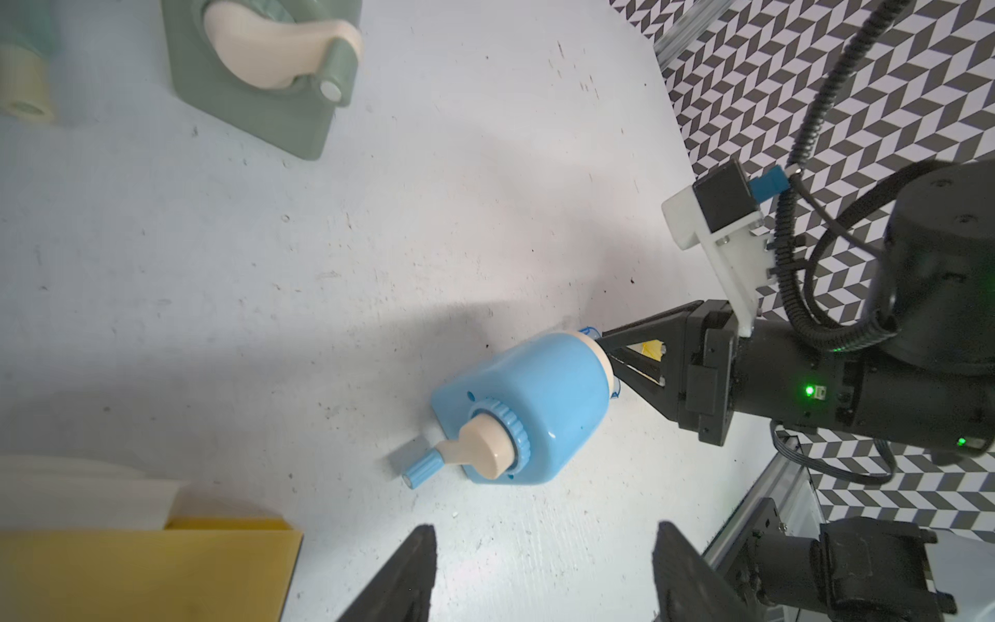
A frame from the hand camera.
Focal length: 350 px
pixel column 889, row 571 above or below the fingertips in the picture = Below.
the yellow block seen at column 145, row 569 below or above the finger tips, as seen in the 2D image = Below.
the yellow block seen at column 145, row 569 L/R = Left.
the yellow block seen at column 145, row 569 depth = 9.6 centimetres.
